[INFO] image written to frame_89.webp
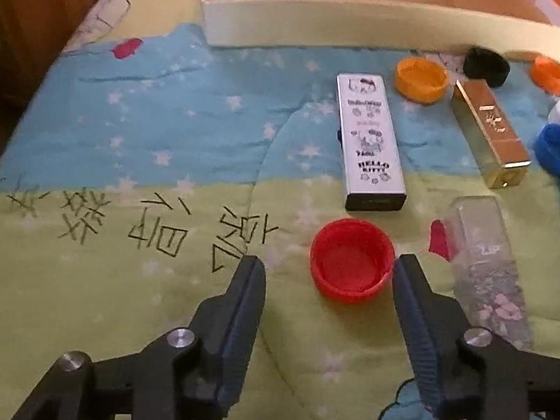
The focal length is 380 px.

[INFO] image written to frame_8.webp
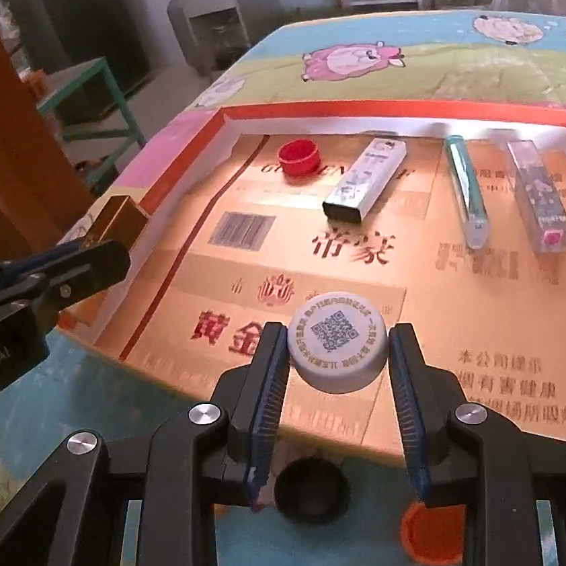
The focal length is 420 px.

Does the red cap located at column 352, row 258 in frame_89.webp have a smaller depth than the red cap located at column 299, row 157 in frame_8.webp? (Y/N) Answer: Y.
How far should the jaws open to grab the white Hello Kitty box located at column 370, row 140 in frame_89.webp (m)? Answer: 0.026
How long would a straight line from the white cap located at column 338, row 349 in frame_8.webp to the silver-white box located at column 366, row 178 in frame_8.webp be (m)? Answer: 0.159
